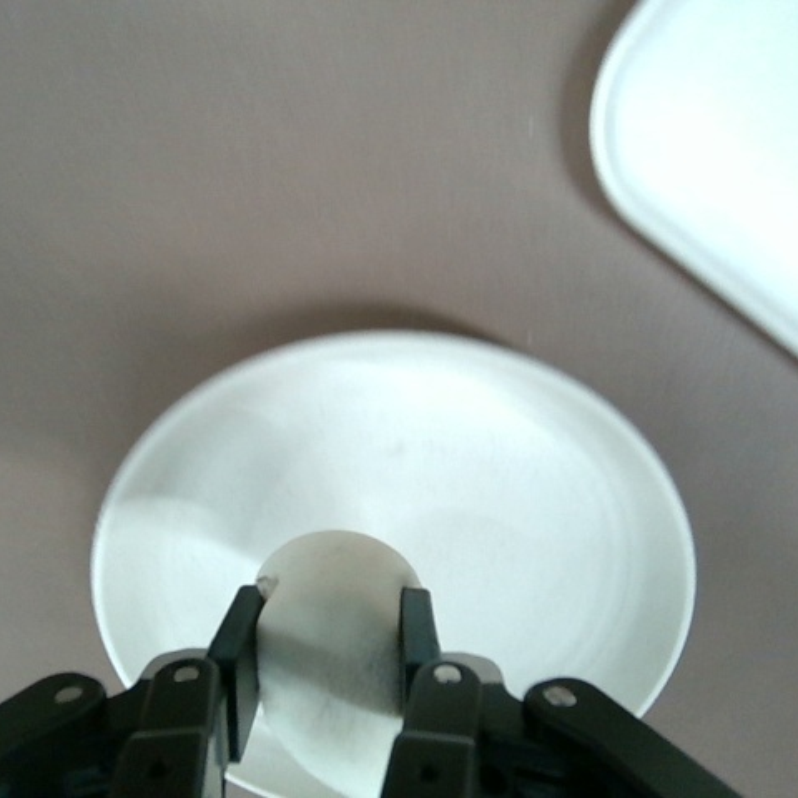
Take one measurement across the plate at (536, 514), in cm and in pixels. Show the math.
Real size: about 18.3 cm
Opposite edges: (105, 498), (689, 532)
Apparent size = sqrt((689 - 105)^2 + (532 - 498)^2) = 585 px
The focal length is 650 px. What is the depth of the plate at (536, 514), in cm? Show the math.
Depth = focal length * real size / apparent size = 650 * 18.3 / 585 = 20.3 cm
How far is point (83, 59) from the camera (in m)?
0.17
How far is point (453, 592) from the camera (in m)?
0.23
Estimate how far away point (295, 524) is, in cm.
22.3
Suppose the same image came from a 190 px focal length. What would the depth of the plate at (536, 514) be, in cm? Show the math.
Depth = focal length * real size / apparent size = 190 * 18.3 / 585 = 5.9 cm
